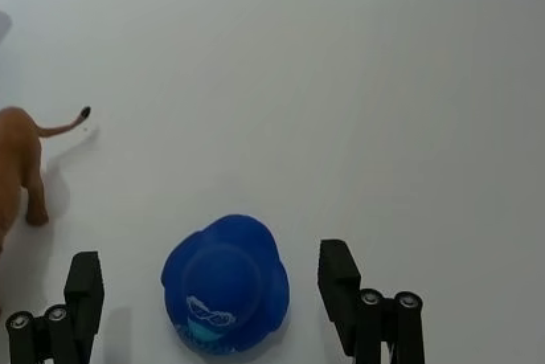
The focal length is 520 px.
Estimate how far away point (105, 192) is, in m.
0.231
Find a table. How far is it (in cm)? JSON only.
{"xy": [369, 11], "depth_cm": 32.8}
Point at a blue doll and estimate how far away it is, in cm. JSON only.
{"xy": [224, 281], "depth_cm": 16.4}
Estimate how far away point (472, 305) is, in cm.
20.8
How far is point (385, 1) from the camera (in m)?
0.336
